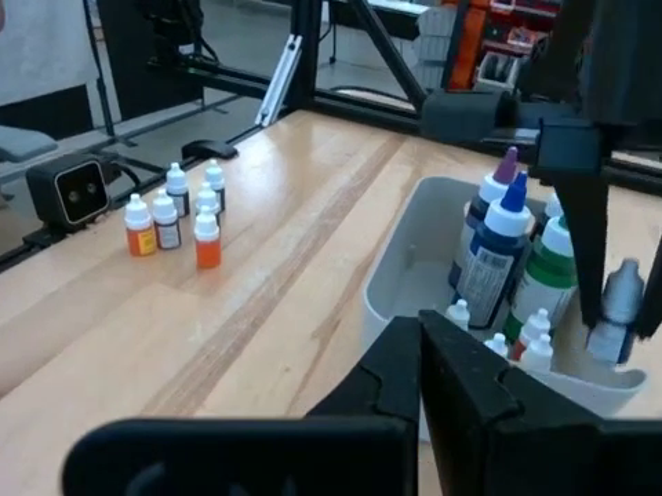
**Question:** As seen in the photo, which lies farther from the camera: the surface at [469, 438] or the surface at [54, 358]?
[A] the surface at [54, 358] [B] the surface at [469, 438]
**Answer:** A

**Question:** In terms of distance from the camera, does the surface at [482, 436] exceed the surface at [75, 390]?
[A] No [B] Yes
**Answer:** A

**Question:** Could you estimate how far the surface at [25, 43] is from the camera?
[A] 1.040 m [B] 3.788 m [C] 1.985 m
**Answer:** C

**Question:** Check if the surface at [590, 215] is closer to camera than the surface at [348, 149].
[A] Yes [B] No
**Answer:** A

